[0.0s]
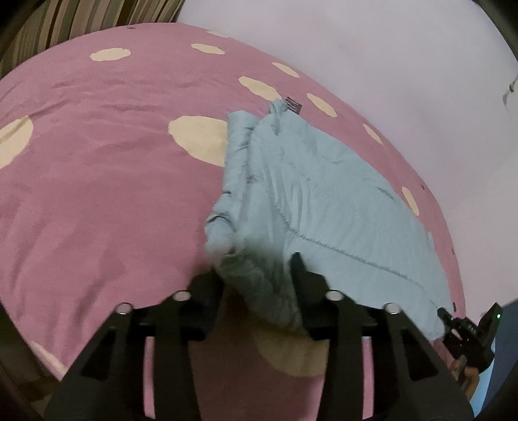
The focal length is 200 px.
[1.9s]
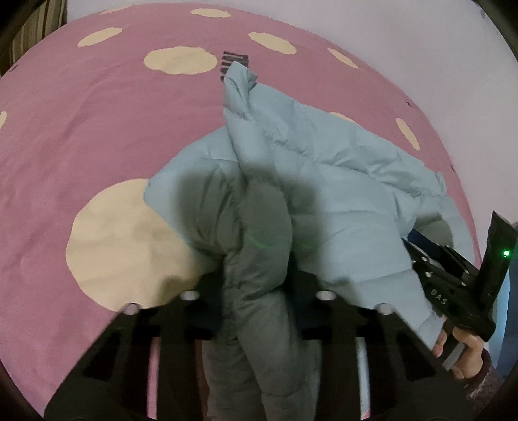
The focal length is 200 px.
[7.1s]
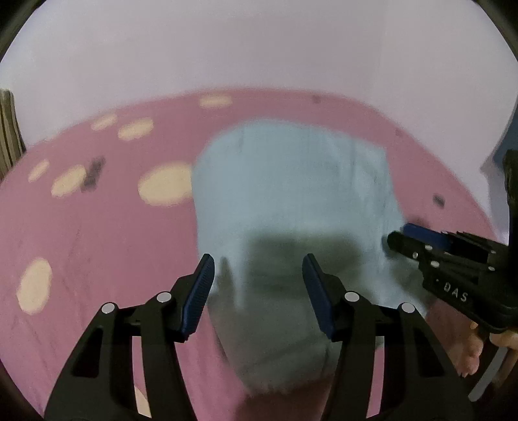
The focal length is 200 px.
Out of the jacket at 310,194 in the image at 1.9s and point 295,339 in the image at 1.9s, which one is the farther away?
jacket at 310,194 in the image at 1.9s
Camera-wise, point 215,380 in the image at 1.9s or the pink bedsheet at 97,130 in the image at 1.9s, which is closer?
point 215,380 in the image at 1.9s
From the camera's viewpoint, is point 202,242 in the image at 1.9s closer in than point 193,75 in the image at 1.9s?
yes
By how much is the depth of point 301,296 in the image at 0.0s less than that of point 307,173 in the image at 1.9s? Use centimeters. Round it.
7
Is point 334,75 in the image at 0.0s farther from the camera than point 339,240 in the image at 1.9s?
yes
